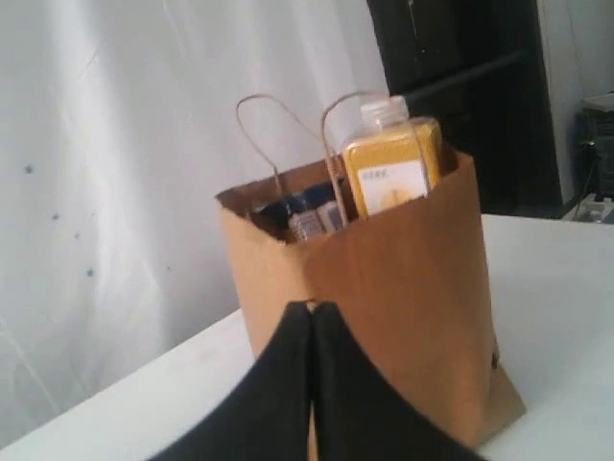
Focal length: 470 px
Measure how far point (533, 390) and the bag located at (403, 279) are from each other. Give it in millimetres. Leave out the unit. 232
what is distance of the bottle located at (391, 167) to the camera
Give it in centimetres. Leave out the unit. 40.8
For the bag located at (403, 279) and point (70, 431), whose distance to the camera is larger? point (70, 431)
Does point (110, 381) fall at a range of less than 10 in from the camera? no
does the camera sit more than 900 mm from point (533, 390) no
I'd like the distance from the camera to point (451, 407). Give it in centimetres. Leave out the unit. 41.4
